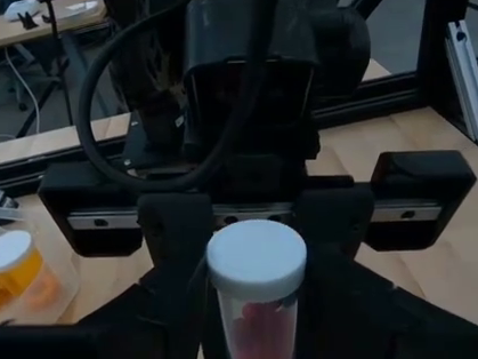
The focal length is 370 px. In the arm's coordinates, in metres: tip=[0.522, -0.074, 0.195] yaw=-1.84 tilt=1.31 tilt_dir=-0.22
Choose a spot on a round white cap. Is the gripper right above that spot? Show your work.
Round white cap: at (256, 249)
Going straight down, the gripper lands at: (261, 258)
Offset right in the image ≈ 0.000 m
Offset up in the image ≈ -0.010 m (measured in the arm's xy plane; from this camera angle, the point appears above the landing spot)
Image right, in the arm's axes = (cos(yaw), sin(yaw)) = (cos(-1.84), sin(-1.84)) = (-0.266, -0.964)
Image up, in the arm's axes = (-sin(yaw), cos(yaw)) = (0.964, -0.266)
Move = offset right × image right + offset up × image up = 0.000 × (-0.266, -0.964) + (-0.010) × (0.964, -0.266) = (-0.010, 0.003) m
Goal = tip + move = (0.522, -0.074) + (-0.010, 0.003) = (0.512, -0.071) m
Distance to move = √((-0.010)² + 0.003²) = 0.010 m
Lined up (within 0.02 m)? 0.010 < 0.02, so yes
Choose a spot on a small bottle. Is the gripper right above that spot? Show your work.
Small bottle: at (13, 263)
Going straight down, the gripper lands at: (261, 258)
Offset right in the image ≈ -0.219 m
Offset up in the image ≈ 0.144 m
Image right, in the arm's axes = (cos(yaw), sin(yaw)) = (cos(-1.84), sin(-1.84)) = (-0.266, -0.964)
Image up, in the arm's axes = (-sin(yaw), cos(yaw)) = (0.964, -0.266)
Move = offset right × image right + offset up × image up = -0.219 × (-0.266, -0.964) + 0.144 × (0.964, -0.266) = (0.197, 0.173) m
Goal = tip + move = (0.522, -0.074) + (0.197, 0.173) = (0.719, 0.099) m
Distance to move = √(0.197² + 0.173²) = 0.262 m
Lined up (within 0.02 m)? 0.262 ≥ 0.02, so no
